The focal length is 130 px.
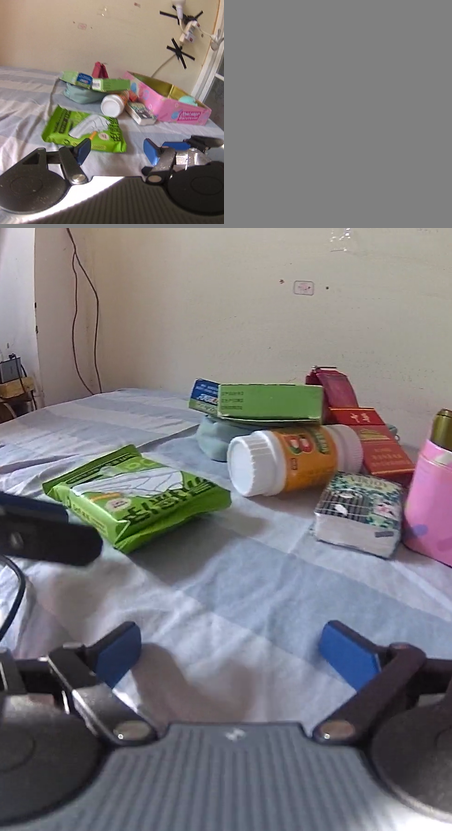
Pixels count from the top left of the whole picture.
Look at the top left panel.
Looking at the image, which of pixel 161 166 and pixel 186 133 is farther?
pixel 186 133

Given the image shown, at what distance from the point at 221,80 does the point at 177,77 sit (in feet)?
1.025

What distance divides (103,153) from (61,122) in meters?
0.082

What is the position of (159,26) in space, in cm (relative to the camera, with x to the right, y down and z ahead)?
(22.2, -40.6, 48.5)

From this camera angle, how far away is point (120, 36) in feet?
1.594

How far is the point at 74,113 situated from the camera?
22.3cm

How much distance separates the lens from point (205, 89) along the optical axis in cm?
68.3

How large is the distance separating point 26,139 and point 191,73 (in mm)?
860

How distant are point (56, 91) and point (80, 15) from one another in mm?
332

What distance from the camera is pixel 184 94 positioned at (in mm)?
575

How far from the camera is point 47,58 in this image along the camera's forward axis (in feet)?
1.518

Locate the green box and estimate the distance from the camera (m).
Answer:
(102,83), 0.257 m

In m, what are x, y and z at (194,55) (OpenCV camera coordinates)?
(0.490, -0.340, 0.605)

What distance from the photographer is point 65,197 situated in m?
0.047

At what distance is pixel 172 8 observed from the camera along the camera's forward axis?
1.420 ft

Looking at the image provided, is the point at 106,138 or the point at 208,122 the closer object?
the point at 106,138

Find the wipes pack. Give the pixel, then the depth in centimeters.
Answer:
[85,129], 19.7 centimeters

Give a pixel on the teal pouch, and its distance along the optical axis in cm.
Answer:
[80, 94], 29.4 cm

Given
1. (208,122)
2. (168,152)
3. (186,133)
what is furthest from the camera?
(208,122)

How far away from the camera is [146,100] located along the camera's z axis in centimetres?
36.6
